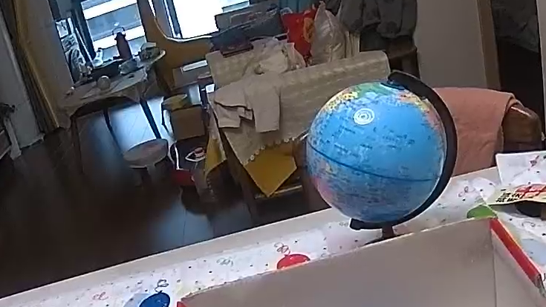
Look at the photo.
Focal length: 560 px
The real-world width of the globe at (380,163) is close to 15.2 centimetres.
